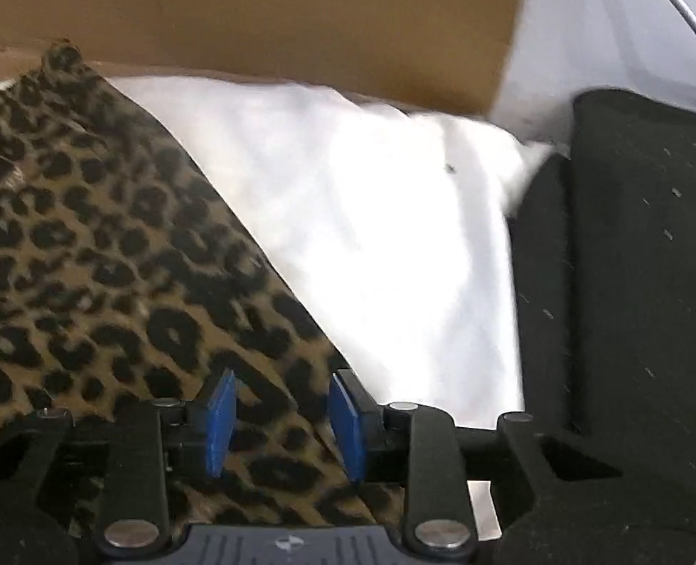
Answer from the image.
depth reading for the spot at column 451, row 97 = 0.311 m.
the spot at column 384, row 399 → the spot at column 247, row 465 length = 0.057 m.
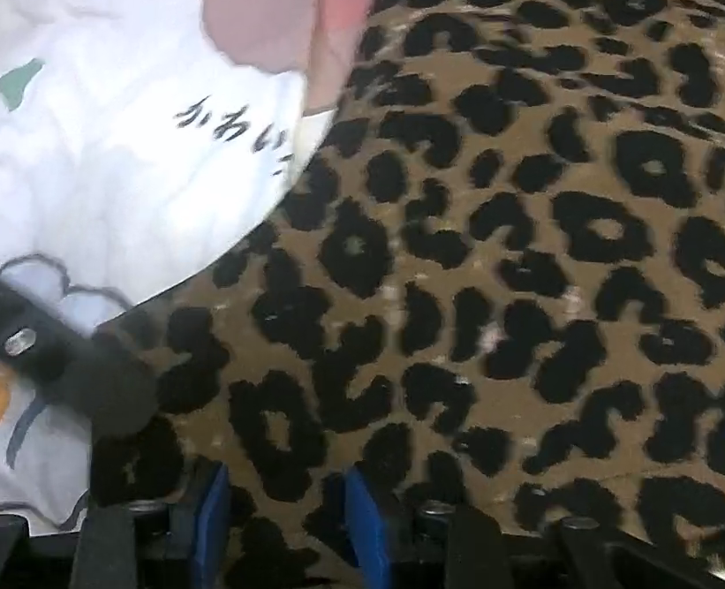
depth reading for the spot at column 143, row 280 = 0.217 m.
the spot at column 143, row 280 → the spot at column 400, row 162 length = 0.100 m.
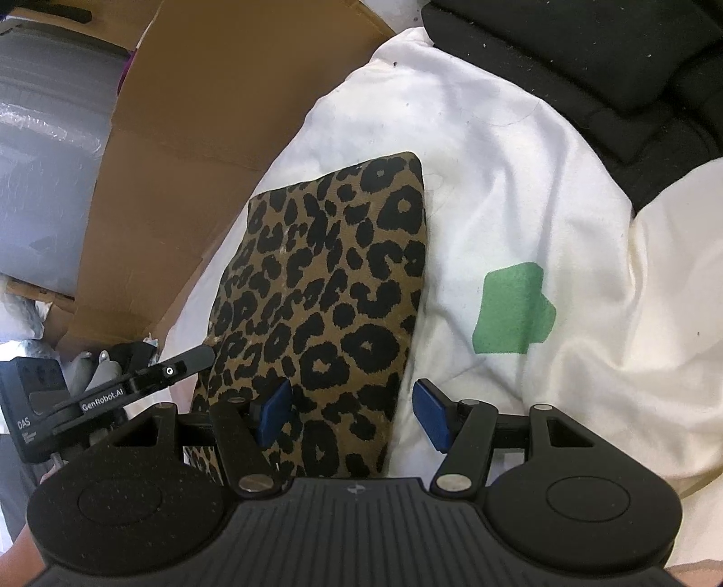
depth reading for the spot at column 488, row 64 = 0.134 m.
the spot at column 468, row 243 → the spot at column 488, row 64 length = 0.104 m.
